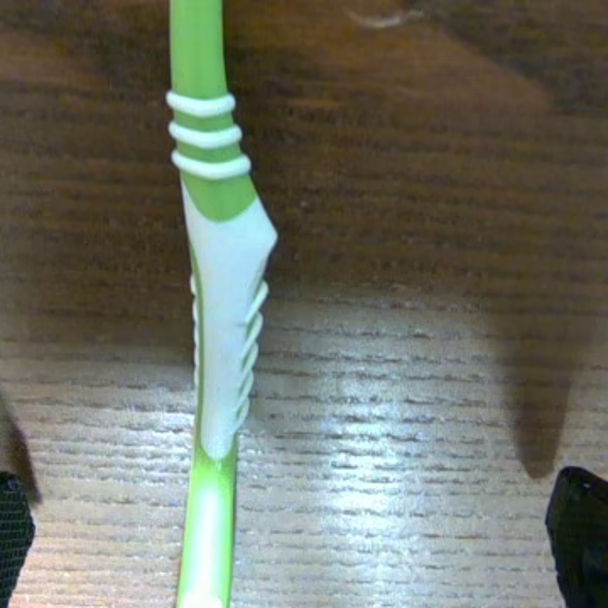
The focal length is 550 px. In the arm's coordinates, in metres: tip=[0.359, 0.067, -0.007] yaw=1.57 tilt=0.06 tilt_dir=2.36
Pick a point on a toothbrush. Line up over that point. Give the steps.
Toothbrush: pixel (228, 227)
Where the gripper would land: (269, 479)
Error right in the picture ~ -0.006 m
Error up in the picture ~ 0.051 m
Picture right, in the arm's axes = (cos(yaw), sin(yaw)) = (cos(1.57), sin(1.57)) = (0.001, 1.000)
Picture up, in the arm's axes = (-sin(yaw), cos(yaw)) = (-1.000, 0.001)
Move = error right * picture right + error up * picture up = -0.006 * (0.001, 1.000) + 0.051 * (-1.000, 0.001) = (-0.051, -0.006) m
New position = tip + move = (0.359, 0.067) + (-0.051, -0.006) = (0.308, 0.061) m
Distance to move = sqrt((-0.051)**2 + (-0.006)**2) = 0.051 m
Already lined up (within 0.02 m)? 0.051 >= 0.02, so no
